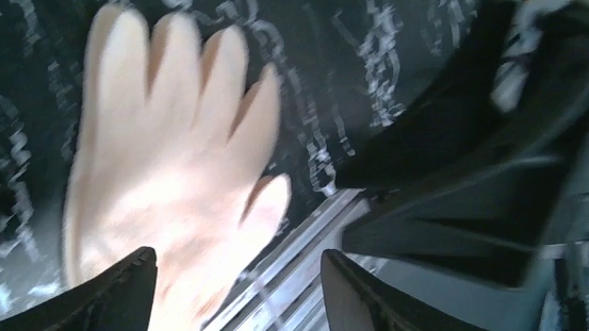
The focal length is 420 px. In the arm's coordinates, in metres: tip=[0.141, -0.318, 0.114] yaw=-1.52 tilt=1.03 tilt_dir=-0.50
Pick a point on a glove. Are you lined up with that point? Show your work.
Glove: pixel (176, 148)
Spot straight below the gripper: (133, 235)
Offset right in the picture ≈ 0.026 m
Offset up in the picture ≈ 0.045 m
Picture right, in the arm's axes = (cos(yaw), sin(yaw)) = (cos(-1.52), sin(-1.52)) = (0.051, -0.999)
Picture up, in the arm's axes = (-sin(yaw), cos(yaw)) = (0.999, 0.051)
Move = offset right × picture right + offset up × picture up = 0.026 × (0.051, -0.999) + 0.045 × (0.999, 0.051) = (0.046, -0.024) m
Target = tip + move = (0.141, -0.318) + (0.046, -0.024) = (0.187, -0.342) m
Distance to move = √(0.046² + (-0.024)²) = 0.052 m
Lined up (within 0.02 m)? 0.052 ≥ 0.02, so no
